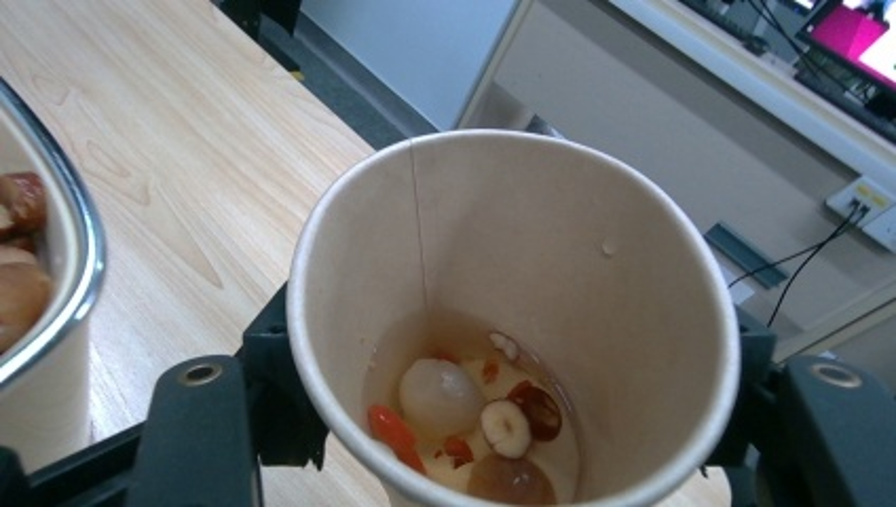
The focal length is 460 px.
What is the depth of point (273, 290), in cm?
26.6
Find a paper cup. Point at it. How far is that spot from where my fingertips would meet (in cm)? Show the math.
Where the fingertips would meet: pixel (483, 280), depth ≈ 11.2 cm
Paper cup: pixel (514, 317), depth ≈ 13.0 cm
Forward = object depth - fingertip depth = 13.0 - 11.2 = 1.8 cm
Right of the fingertips ≈ 1.0 cm
Down from the fingertips ≈ 1.2 cm
Total distance = √(forward² + right² + down²) = √(1.8² + 1.0² + 1.2²) = 2.4 cm
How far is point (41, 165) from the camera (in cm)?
11.0
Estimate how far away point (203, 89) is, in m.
0.36
